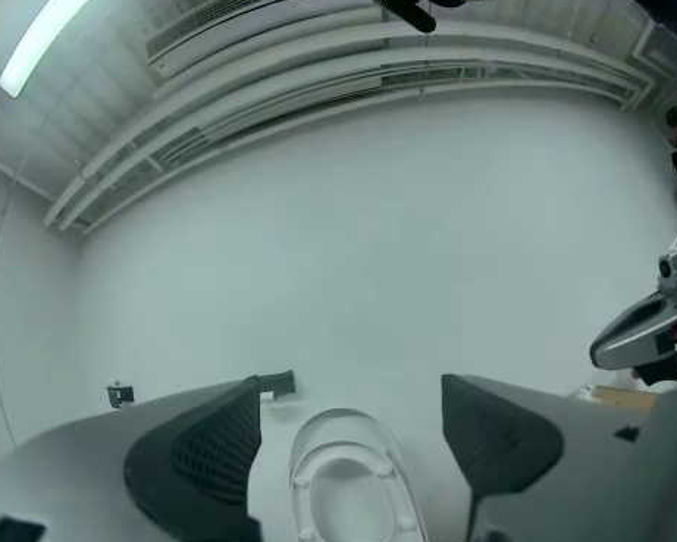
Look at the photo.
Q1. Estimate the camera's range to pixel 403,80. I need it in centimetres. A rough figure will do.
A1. 132 centimetres

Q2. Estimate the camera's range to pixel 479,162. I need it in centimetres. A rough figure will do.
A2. 108 centimetres

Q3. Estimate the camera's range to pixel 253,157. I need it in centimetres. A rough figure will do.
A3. 143 centimetres

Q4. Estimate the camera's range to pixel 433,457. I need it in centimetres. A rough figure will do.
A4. 68 centimetres

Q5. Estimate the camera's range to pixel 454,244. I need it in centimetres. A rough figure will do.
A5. 96 centimetres

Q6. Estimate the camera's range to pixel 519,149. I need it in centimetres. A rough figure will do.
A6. 107 centimetres

